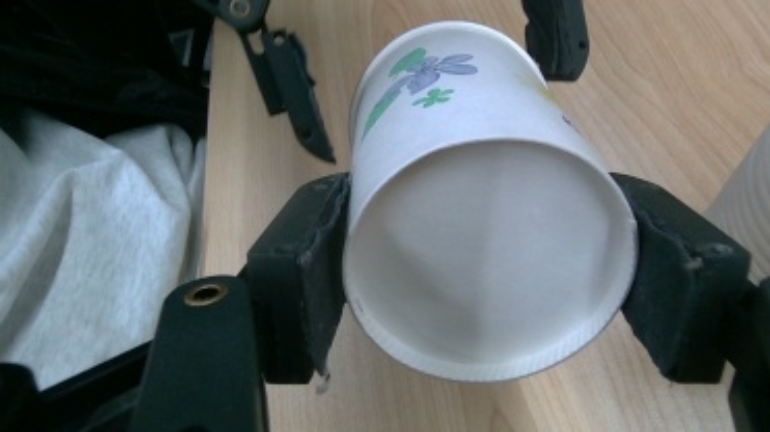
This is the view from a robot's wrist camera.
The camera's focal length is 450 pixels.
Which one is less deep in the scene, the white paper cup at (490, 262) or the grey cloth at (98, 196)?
The white paper cup
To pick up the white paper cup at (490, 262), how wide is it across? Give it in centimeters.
4.7cm
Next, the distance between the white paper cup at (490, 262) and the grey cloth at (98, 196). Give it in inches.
9.6in
